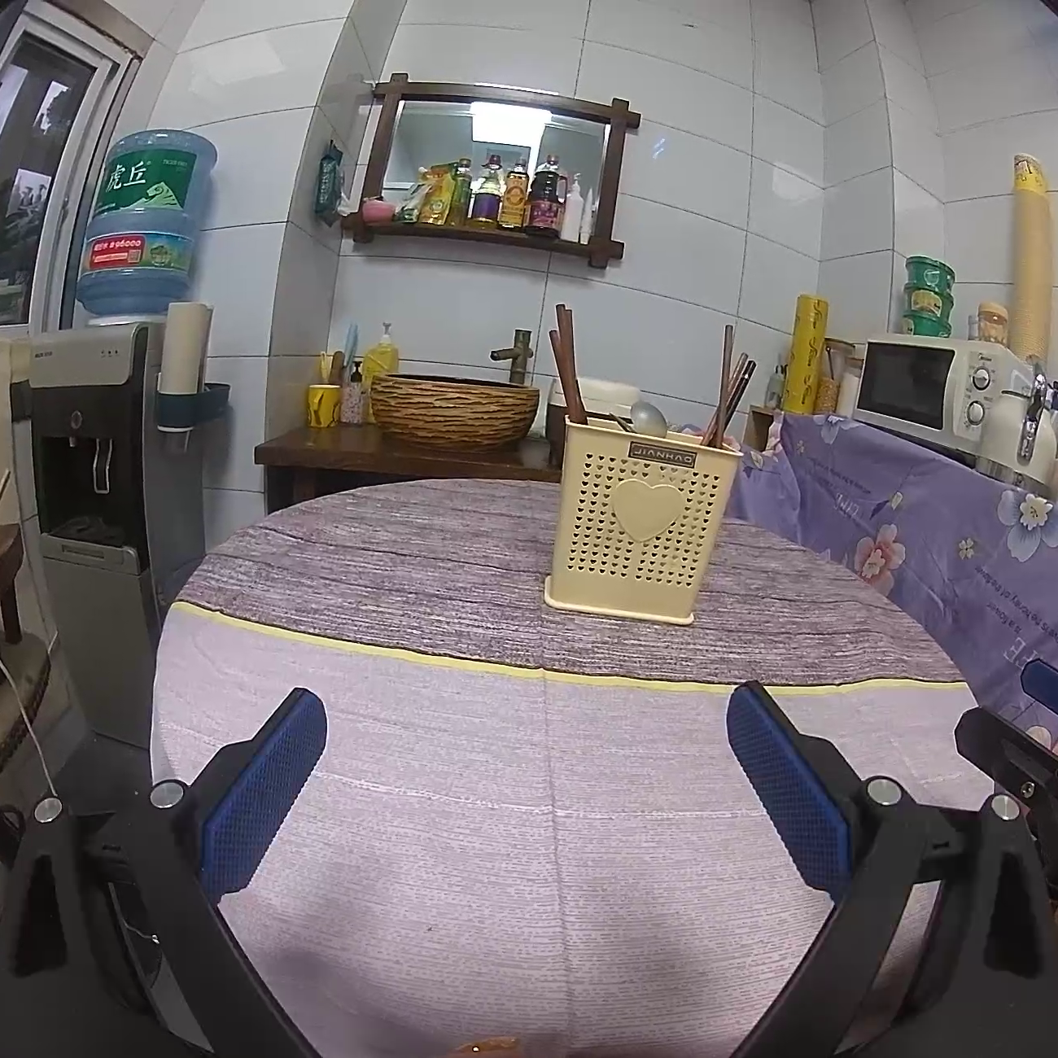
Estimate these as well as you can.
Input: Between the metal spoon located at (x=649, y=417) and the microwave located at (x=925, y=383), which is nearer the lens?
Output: metal spoon
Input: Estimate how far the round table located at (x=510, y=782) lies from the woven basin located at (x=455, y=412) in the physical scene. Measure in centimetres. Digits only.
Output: 82
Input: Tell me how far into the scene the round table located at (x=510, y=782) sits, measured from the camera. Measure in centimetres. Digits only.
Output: 23
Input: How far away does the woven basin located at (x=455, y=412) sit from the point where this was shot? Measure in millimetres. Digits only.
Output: 947
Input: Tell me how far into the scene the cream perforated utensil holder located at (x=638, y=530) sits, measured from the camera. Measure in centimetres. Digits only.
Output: 39
